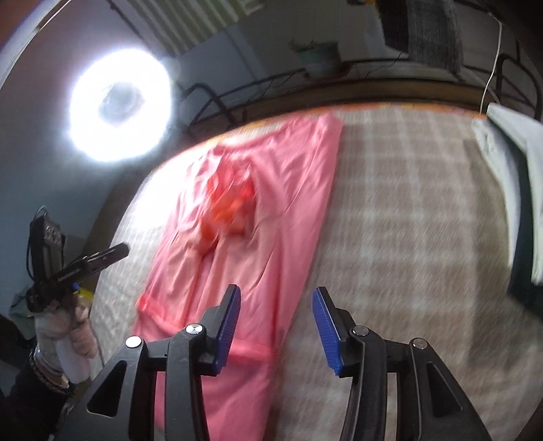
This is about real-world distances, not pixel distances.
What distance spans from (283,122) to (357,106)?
127mm

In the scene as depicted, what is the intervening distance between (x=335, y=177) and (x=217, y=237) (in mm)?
146

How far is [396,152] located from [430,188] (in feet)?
0.20

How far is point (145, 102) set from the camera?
338mm

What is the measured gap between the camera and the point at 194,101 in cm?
81.6

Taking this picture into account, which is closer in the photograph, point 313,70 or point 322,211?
point 322,211

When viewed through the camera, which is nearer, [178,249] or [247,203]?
[247,203]

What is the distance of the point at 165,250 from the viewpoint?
0.977ft

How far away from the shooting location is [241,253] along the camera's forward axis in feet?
0.69

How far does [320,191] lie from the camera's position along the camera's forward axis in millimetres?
200

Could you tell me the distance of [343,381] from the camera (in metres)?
0.13

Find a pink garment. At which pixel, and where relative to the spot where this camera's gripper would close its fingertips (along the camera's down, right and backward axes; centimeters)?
(271, 203), offset (-6.9, -0.3, -8.2)

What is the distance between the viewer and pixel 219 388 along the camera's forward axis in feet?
0.50

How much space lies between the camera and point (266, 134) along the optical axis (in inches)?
12.23

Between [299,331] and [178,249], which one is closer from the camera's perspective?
[299,331]

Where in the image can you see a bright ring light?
(118, 105)

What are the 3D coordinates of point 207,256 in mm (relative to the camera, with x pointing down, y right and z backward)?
(25, -76, -236)

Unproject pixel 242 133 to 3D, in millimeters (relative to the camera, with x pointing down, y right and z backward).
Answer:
(-193, -58, -360)

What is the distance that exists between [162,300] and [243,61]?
4.290ft
